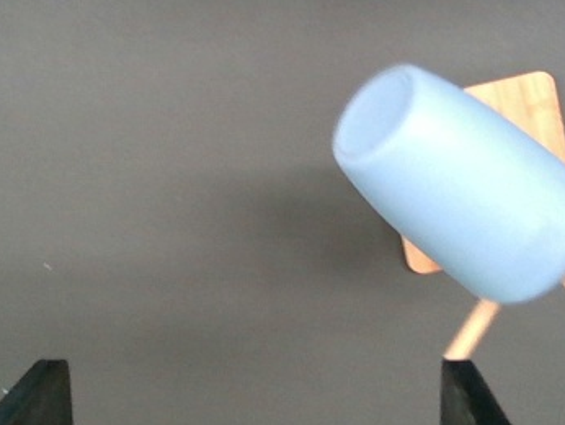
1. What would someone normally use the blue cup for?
Holding drinks.
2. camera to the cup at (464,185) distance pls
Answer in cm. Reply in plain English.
Depth: 25.9 centimeters.
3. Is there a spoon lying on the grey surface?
No, there isn't.
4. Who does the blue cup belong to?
I can't tell who owns it from the photo.
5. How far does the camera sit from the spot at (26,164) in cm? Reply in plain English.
Estimated at 63.4 centimeters.
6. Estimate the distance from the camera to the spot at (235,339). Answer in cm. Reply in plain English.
Around 64.1 centimeters.
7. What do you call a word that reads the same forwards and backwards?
A word that reads the same both ways is called a palindrome.
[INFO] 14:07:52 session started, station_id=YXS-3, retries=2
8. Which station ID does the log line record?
YXS-3
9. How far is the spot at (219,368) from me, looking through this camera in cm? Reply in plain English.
I'd say 64.9 centimeters.
